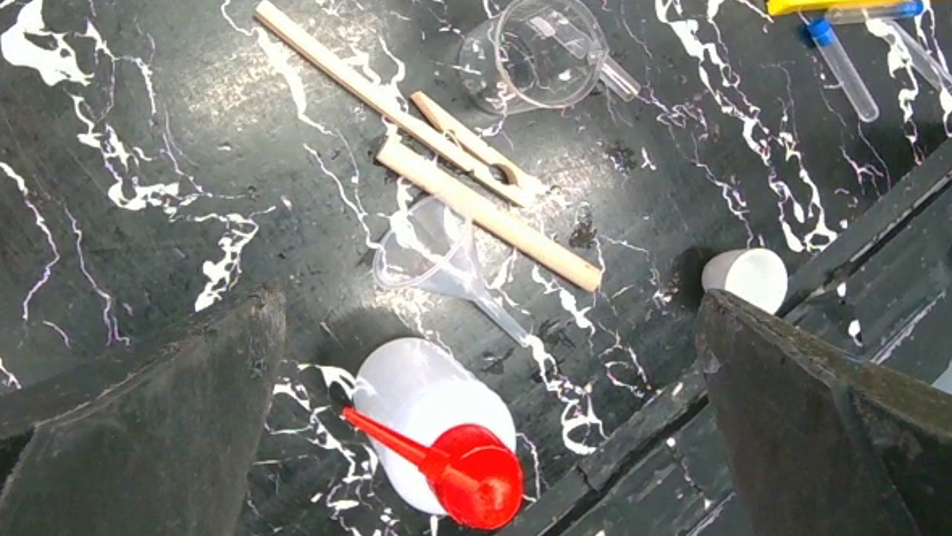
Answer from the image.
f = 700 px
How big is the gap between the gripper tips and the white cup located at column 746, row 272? approximately 12.5 in
